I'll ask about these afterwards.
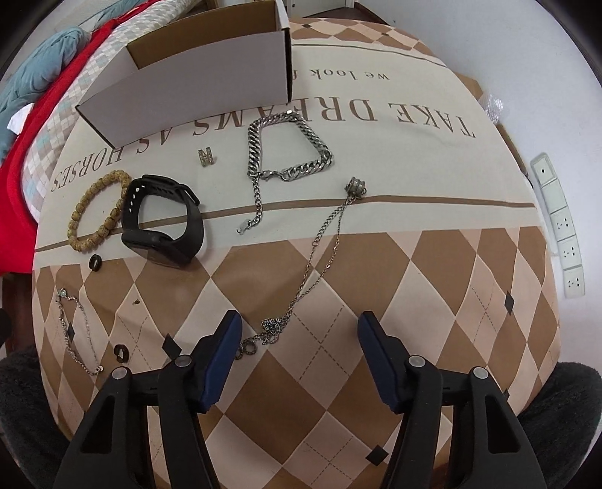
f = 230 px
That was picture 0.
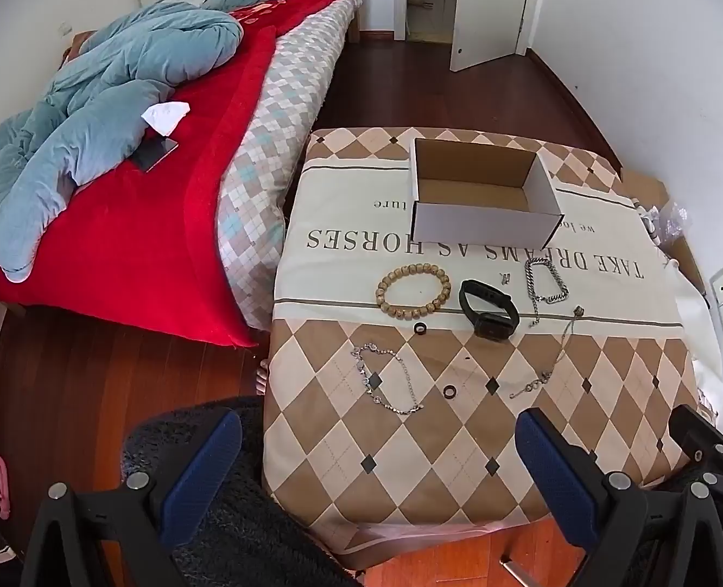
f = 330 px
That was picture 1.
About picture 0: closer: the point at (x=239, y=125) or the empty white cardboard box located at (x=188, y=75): empty white cardboard box located at (x=188, y=75)
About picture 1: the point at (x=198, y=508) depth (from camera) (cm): 7
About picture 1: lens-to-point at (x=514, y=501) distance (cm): 25
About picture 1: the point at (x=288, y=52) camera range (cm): 69
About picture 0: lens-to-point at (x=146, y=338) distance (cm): 12
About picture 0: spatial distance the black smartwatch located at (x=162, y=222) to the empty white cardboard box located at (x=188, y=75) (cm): 11
